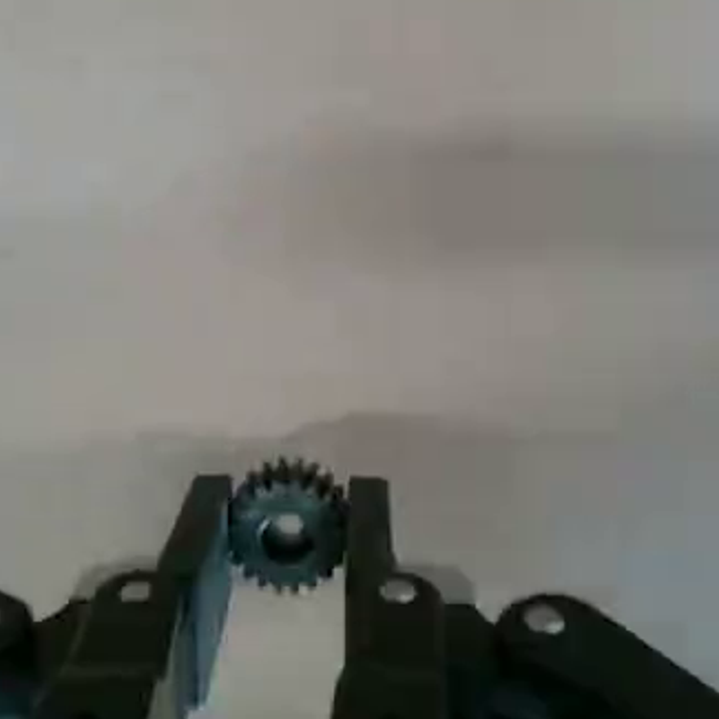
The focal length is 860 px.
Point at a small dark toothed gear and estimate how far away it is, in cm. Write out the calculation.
Pixel: (286, 507)
Endpoints: (287, 461), (287, 589)
Apparent size = 589 − 461 = 128 px
Physical size ≈ 2.2 cm
Depth = focal length × physical size ÷ apparent size = 860 × 2.2 ÷ 128 = 14.8 cm
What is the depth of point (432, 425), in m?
0.197
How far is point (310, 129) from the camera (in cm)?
19.2
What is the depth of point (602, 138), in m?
0.190
